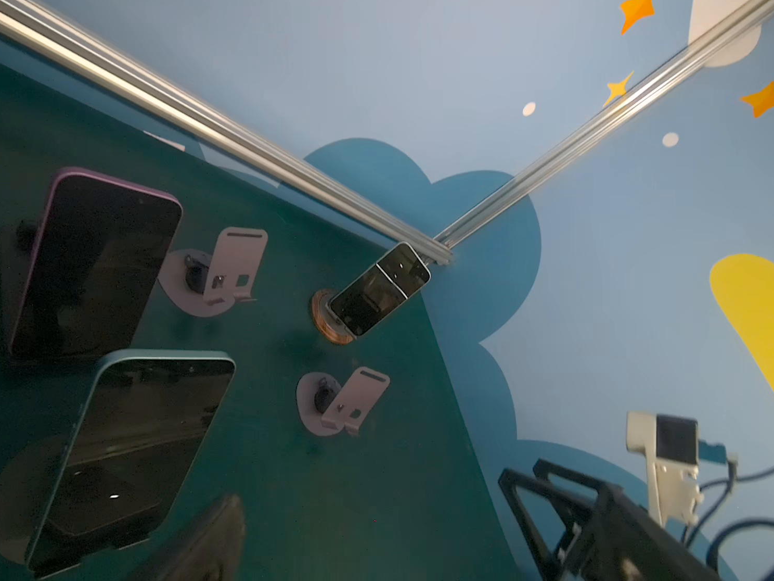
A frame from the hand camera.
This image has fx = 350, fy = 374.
Input: In the camera image, is it false that the black phone at x=390, y=282 isn't on the blue-rimmed phone at x=154, y=400's right?
Output: yes
Input: If this photo is mirrored horizontally, which side of the black phone at x=390, y=282 will the blue-rimmed phone at x=154, y=400 be on, left or right?
Output: right
Input: If a function returns true when its first argument is nearer the camera, does `check(the blue-rimmed phone at x=154, y=400, the black phone at x=390, y=282)` return true?
Output: yes
Input: If the camera turned toward the purple phone at x=109, y=222 and badly overshot, from which edge of the view would the purple phone at x=109, y=222 leave, left or right?
Output: right
